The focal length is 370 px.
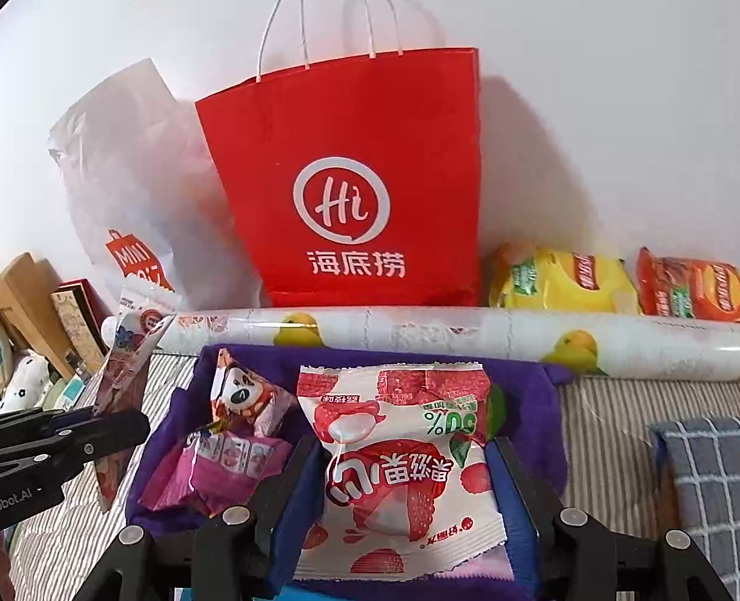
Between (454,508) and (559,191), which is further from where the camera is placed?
(559,191)

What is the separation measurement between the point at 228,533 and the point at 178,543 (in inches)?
0.62

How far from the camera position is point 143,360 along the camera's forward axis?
0.155 meters

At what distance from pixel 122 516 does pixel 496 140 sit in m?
0.544

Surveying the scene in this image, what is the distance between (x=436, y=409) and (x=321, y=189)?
0.234 meters

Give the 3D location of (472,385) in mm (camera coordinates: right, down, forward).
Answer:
(33, 28, 115)

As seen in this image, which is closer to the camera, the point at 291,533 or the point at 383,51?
the point at 291,533

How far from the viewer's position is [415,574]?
3.28 inches

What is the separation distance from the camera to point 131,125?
268 mm

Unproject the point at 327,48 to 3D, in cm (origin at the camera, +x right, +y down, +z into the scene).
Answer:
(-5.1, -26.6, 32.0)

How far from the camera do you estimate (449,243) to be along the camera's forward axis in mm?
305

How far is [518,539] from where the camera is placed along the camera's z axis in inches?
2.64

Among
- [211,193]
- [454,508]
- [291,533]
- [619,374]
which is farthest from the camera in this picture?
[211,193]

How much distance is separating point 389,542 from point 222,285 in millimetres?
360

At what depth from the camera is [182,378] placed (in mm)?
392

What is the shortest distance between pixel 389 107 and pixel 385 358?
0.679 feet

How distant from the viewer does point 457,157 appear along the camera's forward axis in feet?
0.835

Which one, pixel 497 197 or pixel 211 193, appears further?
pixel 497 197

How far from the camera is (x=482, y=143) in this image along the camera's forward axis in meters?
0.355

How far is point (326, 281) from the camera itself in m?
0.370

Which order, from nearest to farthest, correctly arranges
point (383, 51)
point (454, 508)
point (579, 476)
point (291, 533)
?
point (291, 533), point (454, 508), point (579, 476), point (383, 51)

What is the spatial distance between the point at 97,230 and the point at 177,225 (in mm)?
126

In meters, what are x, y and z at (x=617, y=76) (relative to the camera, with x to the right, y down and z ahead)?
(0.239, -0.242, 0.261)
